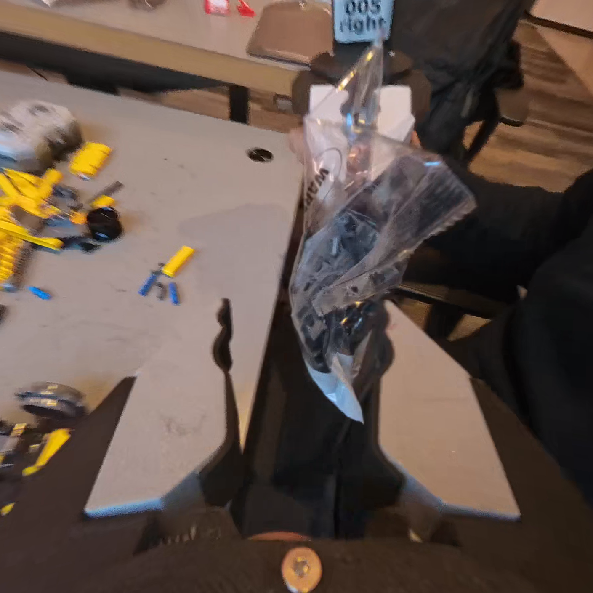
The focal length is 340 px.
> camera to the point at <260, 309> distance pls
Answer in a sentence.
The camera sees the point at <260, 309> at a depth of 31.7 cm.
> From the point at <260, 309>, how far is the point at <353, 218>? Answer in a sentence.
The point at <260, 309> and the point at <353, 218> sit about 18.9 cm from each other.
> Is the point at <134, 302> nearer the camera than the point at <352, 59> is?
no
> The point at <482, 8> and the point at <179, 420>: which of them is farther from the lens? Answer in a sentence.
Of the point at <482, 8> and the point at <179, 420>, the camera is farther from the point at <482, 8>.
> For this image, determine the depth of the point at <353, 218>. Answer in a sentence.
Looking through the camera, the point at <353, 218> is about 14.2 cm away.
